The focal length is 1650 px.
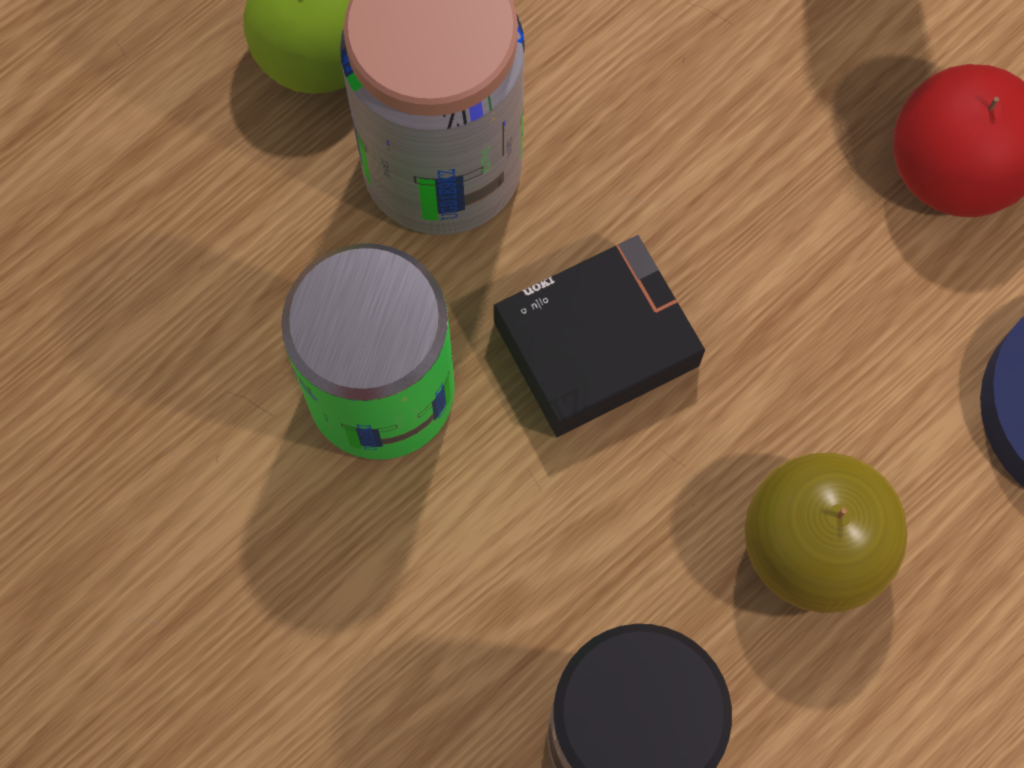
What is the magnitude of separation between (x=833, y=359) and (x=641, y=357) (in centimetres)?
10.4

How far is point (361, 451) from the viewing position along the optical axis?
81.0 cm

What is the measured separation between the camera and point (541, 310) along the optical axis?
0.820 metres

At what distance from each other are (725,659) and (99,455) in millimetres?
325

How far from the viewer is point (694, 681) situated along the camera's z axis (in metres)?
0.684

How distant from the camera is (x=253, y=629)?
800mm

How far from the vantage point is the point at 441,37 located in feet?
2.402

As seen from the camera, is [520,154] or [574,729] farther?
[520,154]

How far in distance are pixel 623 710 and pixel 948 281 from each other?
0.313m

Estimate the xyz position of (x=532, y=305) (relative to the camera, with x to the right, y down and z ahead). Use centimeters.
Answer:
(1.0, -3.9, 82.1)

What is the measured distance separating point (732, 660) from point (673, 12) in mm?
353

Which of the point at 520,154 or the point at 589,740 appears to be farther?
the point at 520,154

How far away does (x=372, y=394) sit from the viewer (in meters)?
0.724

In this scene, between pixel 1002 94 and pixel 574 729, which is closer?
pixel 574 729

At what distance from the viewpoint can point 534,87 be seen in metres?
0.889

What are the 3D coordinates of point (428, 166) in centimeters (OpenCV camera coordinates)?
(-3.9, -10.2, 77.7)

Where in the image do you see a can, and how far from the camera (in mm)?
[371,349], 727 mm

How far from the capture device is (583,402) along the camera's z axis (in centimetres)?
80.6
